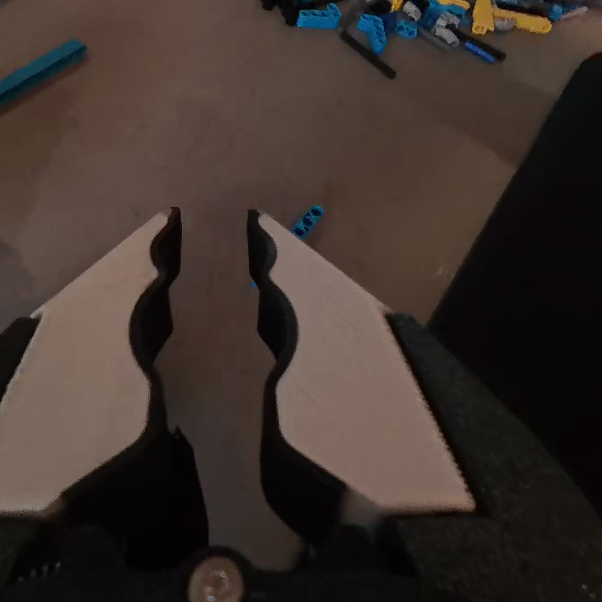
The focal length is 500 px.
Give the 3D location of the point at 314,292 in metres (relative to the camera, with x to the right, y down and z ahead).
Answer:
(0.002, -0.002, 0.102)

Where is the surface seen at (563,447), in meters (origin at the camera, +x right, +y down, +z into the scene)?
(0.099, 0.056, 0.222)

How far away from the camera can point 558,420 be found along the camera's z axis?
0.748 feet

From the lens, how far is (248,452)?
19.7cm

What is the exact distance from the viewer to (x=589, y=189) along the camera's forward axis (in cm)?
30.9

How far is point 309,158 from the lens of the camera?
276 millimetres

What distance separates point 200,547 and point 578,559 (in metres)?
0.142

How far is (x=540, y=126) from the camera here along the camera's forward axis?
0.356m

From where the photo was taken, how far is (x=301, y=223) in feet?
0.805

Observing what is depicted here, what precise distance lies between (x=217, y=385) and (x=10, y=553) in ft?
0.489

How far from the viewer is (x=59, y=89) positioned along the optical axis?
240 mm

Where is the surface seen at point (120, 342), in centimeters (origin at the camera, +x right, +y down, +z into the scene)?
(-3.2, 0.7, 8.4)

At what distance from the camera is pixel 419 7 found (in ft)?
1.205

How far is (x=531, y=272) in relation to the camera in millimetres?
265
